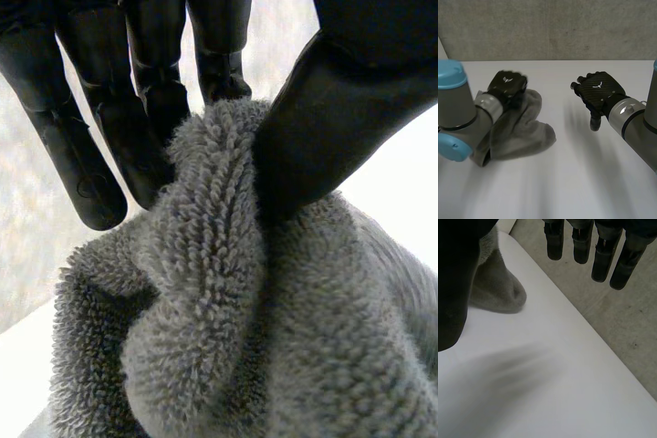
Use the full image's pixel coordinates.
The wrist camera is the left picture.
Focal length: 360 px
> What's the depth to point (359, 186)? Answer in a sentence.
It's roughly 533 millimeters from the lens.
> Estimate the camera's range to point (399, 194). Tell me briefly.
Depth: 489 millimeters.
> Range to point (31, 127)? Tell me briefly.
Somewhere near 531 millimeters.
